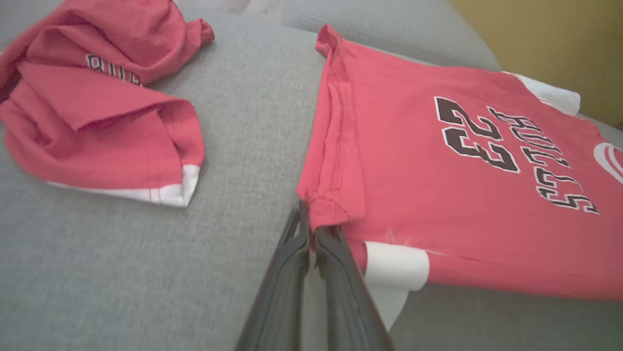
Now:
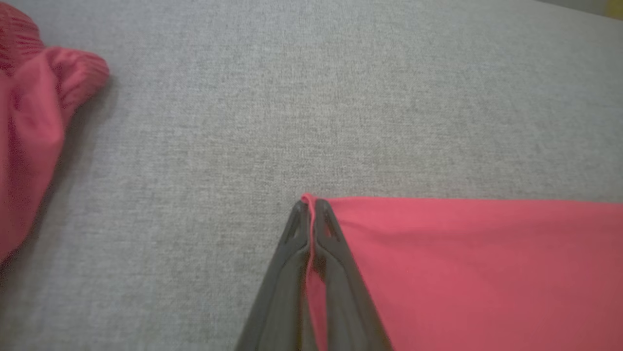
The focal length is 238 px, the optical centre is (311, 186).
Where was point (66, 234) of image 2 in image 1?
[190, 76]
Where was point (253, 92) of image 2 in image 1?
[276, 56]
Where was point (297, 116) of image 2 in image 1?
[294, 66]
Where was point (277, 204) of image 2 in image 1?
[281, 85]
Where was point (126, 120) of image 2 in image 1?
[220, 53]
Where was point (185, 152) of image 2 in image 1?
[244, 65]
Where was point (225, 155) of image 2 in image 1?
[261, 69]
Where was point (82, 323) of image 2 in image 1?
[194, 99]
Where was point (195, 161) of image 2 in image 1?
[248, 68]
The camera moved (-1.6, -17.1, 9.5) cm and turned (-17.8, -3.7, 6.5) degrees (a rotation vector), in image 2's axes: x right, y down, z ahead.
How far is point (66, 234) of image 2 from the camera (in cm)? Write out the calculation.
Match in image 1: (190, 76)
Lens distortion: too large to triangulate
Depth: about 8.9 cm
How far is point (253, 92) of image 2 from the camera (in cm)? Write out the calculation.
Match in image 1: (276, 56)
Lens distortion: small
Without the rotation = (276, 56) rotated by (17.8, 3.7, -6.5) degrees = (261, -56)
Parallax in y = -56 - 92 = -148 px
Pixels from centre = -56 - 186 = -242 px
Depth = (focal length * move down - pixels from centre * move ahead) / parallax = (238 * (-17.1) - (-242) * 9.5) / (-148) = (-4069.8 - (-2299)) / (-148) = -1770.8 / (-148) = 12.0 cm
